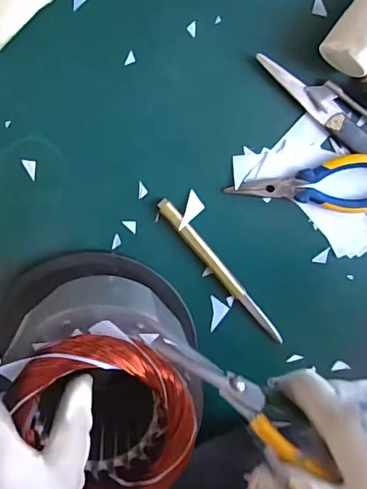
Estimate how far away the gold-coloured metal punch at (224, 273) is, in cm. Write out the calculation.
Edge pixels: (160, 201), (282, 343)
Real size ≈ 17.9 cm
Apparent size = √((282 − 160)² + (343 − 201)²) = 187 px
Focal length ≈ 460 px
Distance = focal length × real size / apparent size = 460 × 17.9 / 187 = 44.0 cm
